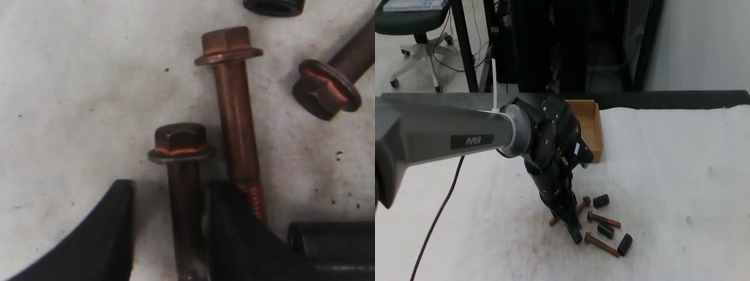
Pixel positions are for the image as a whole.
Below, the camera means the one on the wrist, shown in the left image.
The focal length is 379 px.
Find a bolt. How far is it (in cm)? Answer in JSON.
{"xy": [182, 162], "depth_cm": 10.9}
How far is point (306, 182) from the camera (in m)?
0.121
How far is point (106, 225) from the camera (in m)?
0.086
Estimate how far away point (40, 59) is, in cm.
12.3
